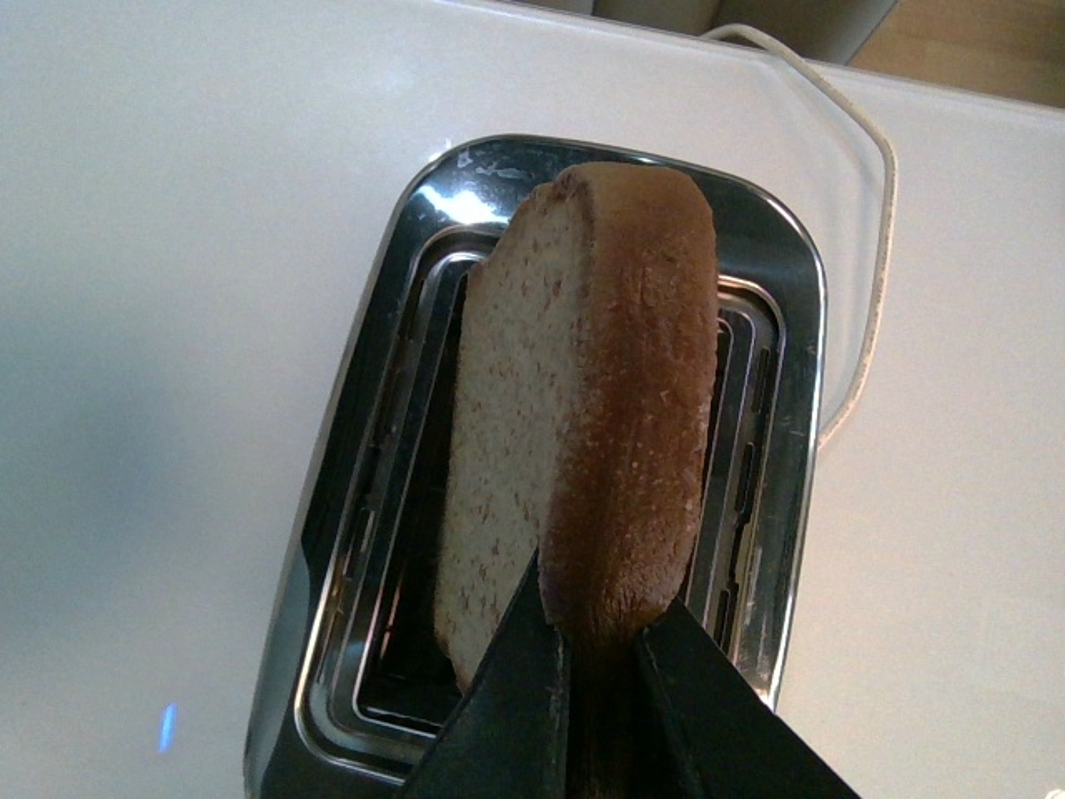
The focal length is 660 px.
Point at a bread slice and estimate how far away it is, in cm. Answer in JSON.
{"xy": [589, 315], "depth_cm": 7.9}
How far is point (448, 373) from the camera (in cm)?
22.0
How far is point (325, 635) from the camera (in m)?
0.197
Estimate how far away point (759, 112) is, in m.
0.441
